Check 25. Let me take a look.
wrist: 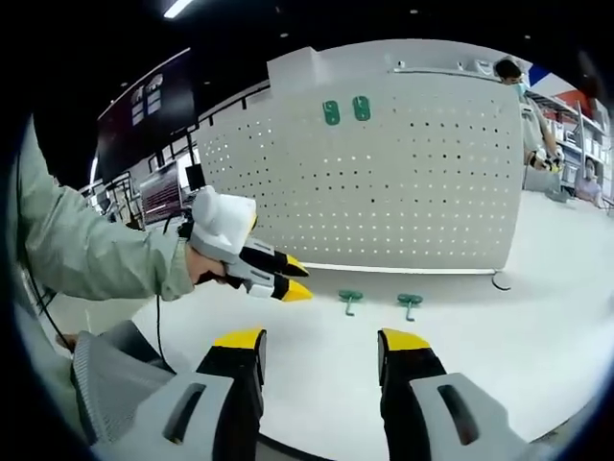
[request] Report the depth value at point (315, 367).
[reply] 235mm
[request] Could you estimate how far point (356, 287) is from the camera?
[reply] 374mm
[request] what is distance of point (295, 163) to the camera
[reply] 364mm
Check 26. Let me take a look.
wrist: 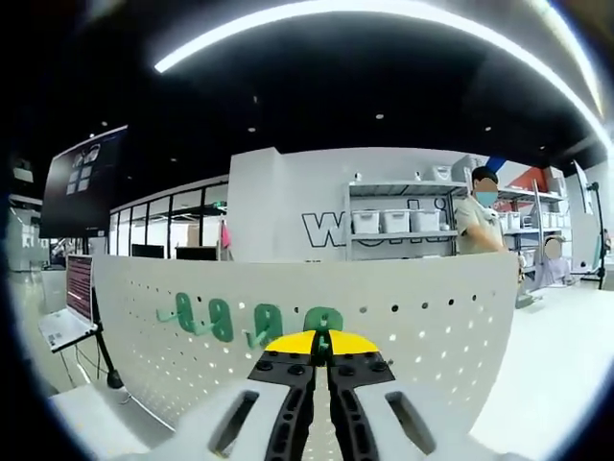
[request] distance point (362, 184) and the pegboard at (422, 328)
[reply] 2067mm
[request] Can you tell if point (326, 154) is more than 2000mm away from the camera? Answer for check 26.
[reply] Yes
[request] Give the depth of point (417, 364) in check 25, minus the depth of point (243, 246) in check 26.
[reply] -2532mm
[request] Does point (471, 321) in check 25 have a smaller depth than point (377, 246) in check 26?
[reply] Yes
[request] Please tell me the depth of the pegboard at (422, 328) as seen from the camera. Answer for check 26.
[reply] 139mm
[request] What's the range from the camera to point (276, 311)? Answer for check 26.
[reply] 157mm
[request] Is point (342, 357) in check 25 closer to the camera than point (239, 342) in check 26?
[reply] No
